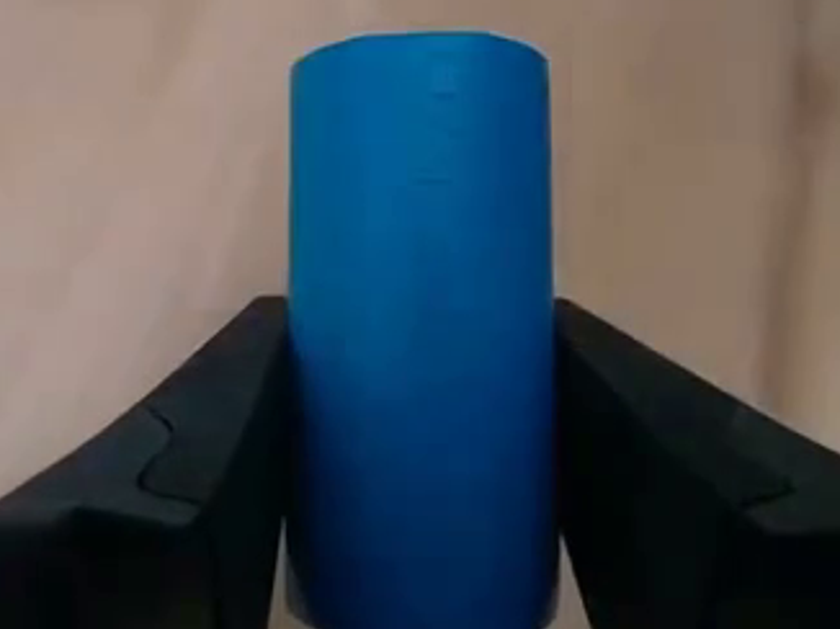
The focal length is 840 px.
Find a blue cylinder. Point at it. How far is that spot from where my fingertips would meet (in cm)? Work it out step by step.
Where the fingertips would meet: pixel (409, 351), depth ~ 11.0 cm
Blue cylinder: pixel (423, 552), depth ~ 8.1 cm
Ahead = object depth - fingertip depth = 8.1 - 11.0 = -2.9 cm
Right of the fingertips ~ -0.1 cm
Down from the fingertips ~ 1.5 cm
Distance = sqrt(ahead**2 + right**2 + down**2) = sqrt((-2.9)**2 + (-0.1)**2 + 1.5**2) = 3.3 cm
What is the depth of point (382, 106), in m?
0.086
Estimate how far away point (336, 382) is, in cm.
8.6
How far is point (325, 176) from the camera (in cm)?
8.9
